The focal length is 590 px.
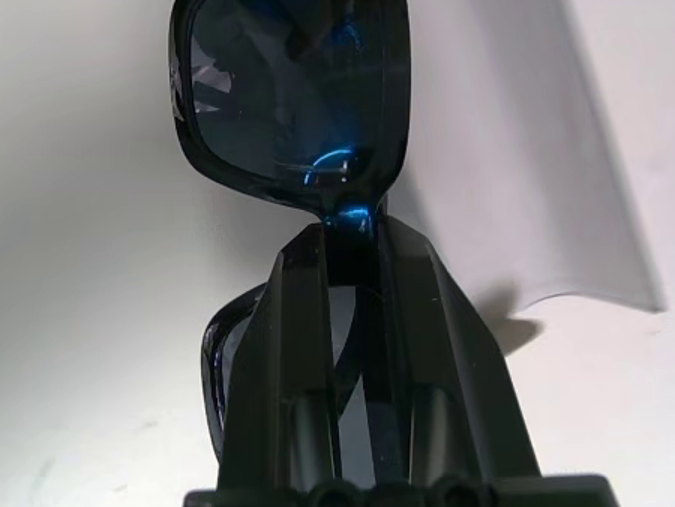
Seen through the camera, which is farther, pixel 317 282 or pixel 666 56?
pixel 666 56

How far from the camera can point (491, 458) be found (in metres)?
0.08

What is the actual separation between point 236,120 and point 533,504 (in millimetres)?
97

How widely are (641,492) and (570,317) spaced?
93 millimetres

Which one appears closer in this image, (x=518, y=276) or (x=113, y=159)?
(x=113, y=159)

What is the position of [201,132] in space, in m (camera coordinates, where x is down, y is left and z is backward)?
(-0.027, 0.030, -0.131)

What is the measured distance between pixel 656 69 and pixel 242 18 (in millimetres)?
243

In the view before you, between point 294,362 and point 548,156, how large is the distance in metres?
0.20

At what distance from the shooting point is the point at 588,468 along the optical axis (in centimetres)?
27.3

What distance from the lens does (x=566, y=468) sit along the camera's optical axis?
27.0 centimetres

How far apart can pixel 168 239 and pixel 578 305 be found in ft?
0.60

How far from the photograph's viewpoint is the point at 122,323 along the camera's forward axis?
191mm

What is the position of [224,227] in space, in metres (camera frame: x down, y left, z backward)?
(-0.009, 0.039, -0.204)

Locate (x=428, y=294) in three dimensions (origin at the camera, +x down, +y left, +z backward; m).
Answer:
(0.007, -0.016, -0.103)

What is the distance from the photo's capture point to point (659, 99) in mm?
290

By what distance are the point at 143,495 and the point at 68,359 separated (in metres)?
0.05

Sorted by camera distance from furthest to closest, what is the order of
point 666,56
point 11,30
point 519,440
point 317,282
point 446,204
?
point 666,56
point 446,204
point 11,30
point 317,282
point 519,440

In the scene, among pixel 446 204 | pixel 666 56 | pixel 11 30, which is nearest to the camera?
pixel 11 30

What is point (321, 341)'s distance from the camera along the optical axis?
95 millimetres

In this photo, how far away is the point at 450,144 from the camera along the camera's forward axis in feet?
0.79

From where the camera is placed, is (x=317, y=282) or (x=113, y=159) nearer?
(x=317, y=282)

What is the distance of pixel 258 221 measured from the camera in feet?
0.69

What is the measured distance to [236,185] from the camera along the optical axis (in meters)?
0.13
